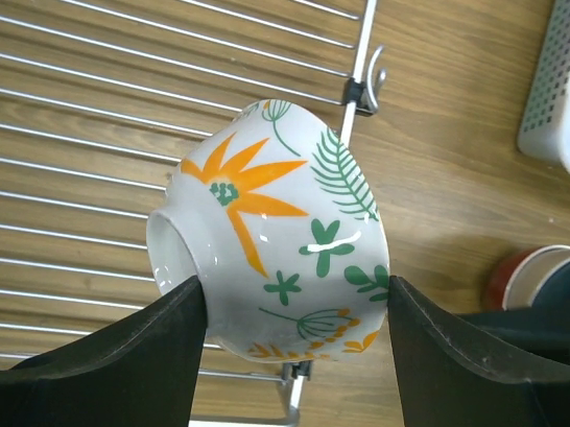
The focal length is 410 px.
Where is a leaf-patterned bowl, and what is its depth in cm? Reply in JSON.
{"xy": [267, 213], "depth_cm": 12.3}
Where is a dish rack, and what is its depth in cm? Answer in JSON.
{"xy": [131, 68], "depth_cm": 33.8}
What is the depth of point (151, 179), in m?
0.35
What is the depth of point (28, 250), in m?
0.33
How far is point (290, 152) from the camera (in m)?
0.13
